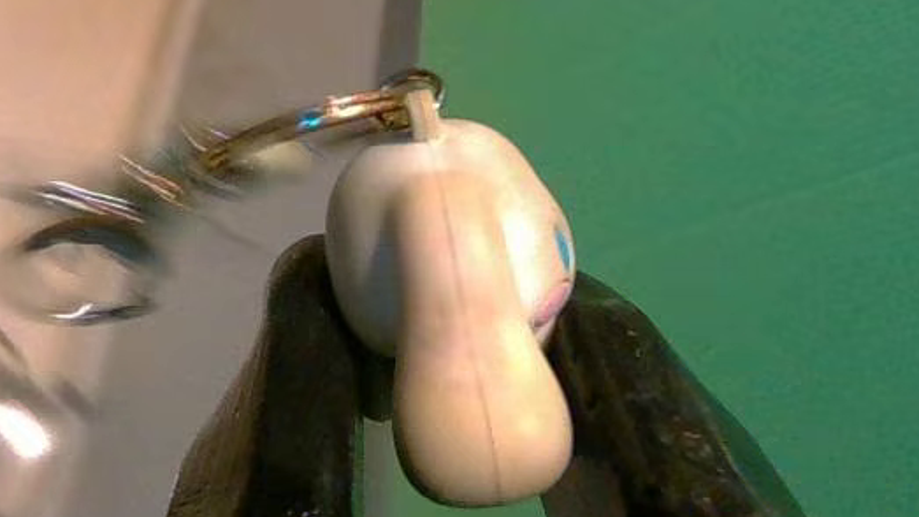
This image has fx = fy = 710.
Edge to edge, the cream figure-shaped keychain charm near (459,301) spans 0.023 meters.
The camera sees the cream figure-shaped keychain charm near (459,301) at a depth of 0.065 meters.
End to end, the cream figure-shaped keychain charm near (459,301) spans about 0.036 meters.
